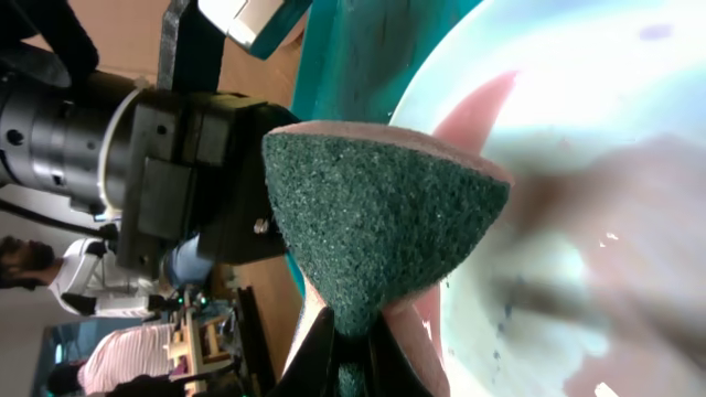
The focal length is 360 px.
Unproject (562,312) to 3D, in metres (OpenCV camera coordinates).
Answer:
(0.065, 0.035, 0.108)

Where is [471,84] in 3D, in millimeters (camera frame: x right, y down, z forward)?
(45, -41, 131)

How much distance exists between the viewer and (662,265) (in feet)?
0.29

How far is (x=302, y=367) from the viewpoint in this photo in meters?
0.06

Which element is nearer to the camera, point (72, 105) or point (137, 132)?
point (137, 132)

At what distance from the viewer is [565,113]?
106mm

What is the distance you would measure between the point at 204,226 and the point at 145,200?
0.104 ft

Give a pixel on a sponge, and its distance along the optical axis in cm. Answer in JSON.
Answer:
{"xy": [370, 231], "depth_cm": 7.6}

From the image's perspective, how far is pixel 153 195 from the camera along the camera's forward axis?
11.8 centimetres

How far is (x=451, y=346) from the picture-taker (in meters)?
0.15

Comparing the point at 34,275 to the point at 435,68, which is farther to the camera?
the point at 34,275

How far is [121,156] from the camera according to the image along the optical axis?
129 millimetres

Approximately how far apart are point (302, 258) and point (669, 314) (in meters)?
0.09

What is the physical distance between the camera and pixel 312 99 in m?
0.27

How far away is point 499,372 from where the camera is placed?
12.7cm

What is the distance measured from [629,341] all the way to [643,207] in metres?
0.04

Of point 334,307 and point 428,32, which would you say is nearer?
point 334,307

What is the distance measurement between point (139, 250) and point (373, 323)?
9.0cm
